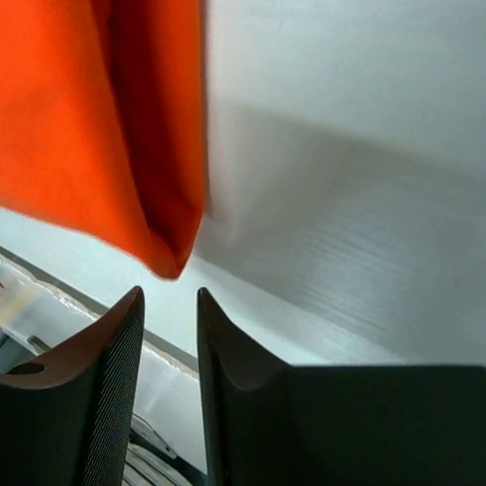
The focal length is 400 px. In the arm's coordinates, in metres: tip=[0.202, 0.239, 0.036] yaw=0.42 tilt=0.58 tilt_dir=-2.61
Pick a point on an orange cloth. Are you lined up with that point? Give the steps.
Orange cloth: pixel (52, 108)
Spot straight below the gripper: (201, 252)
Gap right in the image ≈ -0.033 m
Gap up in the image ≈ 0.068 m
Image right, in the arm's axes = (cos(yaw), sin(yaw)) = (cos(0.42), sin(0.42)) = (0.913, 0.408)
Image up, in the arm's axes = (-sin(yaw), cos(yaw)) = (-0.408, 0.913)
Move = gap right × image right + gap up × image up = -0.033 × (0.913, 0.408) + 0.068 × (-0.408, 0.913) = (-0.058, 0.049) m
Target = tip + move = (0.202, 0.239) + (-0.058, 0.049) = (0.144, 0.288) m
Length of the move = √((-0.058)² + 0.049²) = 0.076 m
Lined up (within 0.02 m)? 0.076 ≥ 0.02, so no
